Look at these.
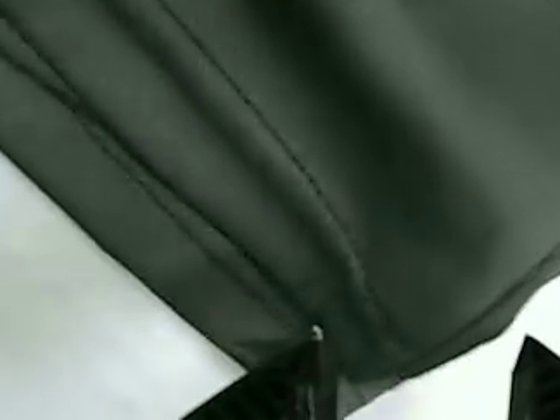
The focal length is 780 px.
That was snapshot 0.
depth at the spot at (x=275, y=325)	14.9 centimetres
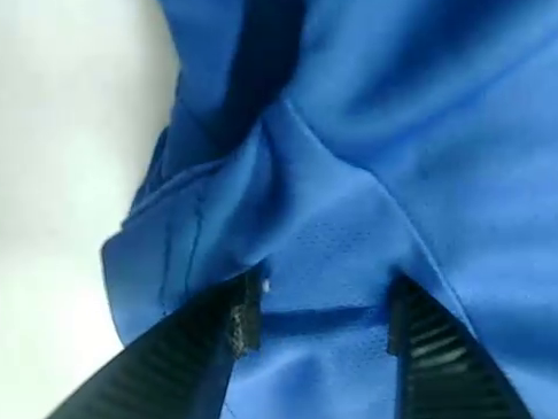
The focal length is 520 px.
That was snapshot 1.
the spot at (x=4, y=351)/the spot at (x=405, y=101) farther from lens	the spot at (x=4, y=351)
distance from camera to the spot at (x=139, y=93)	10.4 centimetres
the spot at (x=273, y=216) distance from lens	11.5 centimetres
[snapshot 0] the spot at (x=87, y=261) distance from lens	14.9 centimetres
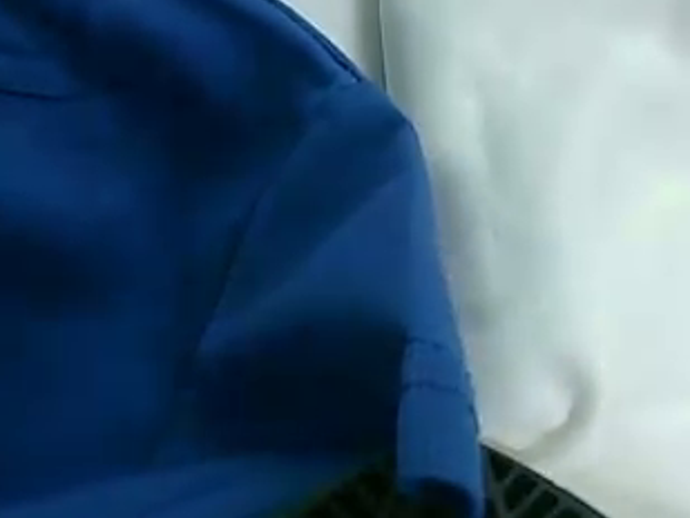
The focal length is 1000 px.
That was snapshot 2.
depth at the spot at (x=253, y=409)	18.3 centimetres
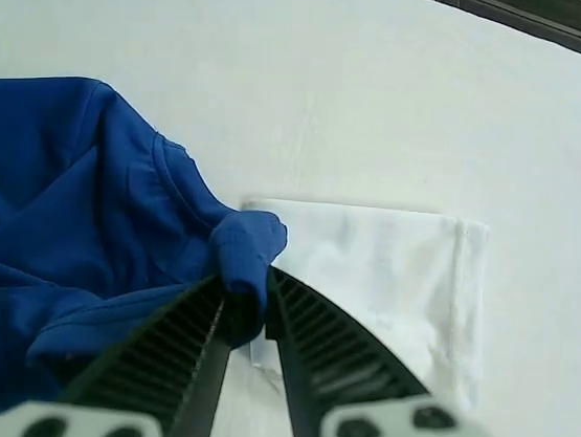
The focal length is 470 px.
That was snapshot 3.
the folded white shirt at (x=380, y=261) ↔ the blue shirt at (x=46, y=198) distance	20.9 centimetres
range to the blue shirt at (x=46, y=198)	27.0 centimetres
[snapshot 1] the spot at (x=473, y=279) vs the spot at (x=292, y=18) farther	the spot at (x=473, y=279)
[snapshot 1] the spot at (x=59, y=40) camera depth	10.0 centimetres
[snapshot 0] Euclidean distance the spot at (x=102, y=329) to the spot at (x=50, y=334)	1.0 centimetres
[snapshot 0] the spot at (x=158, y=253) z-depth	14.5 centimetres
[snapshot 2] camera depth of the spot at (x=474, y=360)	19.3 centimetres
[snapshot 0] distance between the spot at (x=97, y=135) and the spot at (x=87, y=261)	2.7 centimetres
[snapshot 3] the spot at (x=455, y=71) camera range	39.8 centimetres
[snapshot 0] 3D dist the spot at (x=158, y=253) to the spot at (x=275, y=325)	2.6 centimetres
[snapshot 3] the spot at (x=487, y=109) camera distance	39.7 centimetres
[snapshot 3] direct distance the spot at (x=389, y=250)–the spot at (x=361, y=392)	23.9 centimetres
